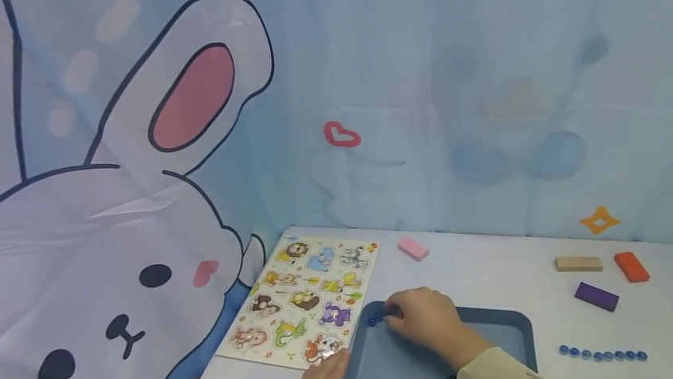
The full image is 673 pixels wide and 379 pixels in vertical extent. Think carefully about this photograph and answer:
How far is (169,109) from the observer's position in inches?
20.58

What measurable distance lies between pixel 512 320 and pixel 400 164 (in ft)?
1.132

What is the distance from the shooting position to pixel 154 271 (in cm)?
57.2

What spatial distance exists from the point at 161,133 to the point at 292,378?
438 mm

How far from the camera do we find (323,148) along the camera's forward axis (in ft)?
2.336

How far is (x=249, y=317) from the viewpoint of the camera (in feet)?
2.326

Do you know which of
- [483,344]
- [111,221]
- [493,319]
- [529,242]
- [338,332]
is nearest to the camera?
[483,344]

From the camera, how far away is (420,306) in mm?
521

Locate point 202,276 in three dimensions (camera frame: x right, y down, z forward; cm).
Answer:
(-21.0, 15.4, 63.1)

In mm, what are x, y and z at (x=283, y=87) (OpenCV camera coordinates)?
(-80, -178, 623)

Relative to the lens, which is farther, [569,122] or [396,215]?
[396,215]

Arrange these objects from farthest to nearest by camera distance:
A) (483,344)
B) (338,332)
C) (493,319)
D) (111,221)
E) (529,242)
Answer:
1. (529,242)
2. (338,332)
3. (493,319)
4. (111,221)
5. (483,344)

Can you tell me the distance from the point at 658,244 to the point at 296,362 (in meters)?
0.686

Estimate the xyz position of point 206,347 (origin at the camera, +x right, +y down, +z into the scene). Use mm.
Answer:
(-215, 296, 661)

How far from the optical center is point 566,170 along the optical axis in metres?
0.587

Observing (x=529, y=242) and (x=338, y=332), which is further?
(x=529, y=242)

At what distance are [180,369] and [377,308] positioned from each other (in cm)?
32.5

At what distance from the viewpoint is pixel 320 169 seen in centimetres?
75.0

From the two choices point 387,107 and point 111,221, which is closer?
point 111,221

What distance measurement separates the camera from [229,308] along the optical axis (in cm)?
70.9

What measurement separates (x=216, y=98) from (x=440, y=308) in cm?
46.2

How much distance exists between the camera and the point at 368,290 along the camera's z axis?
69.3 centimetres

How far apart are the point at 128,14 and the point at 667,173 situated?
0.752 metres
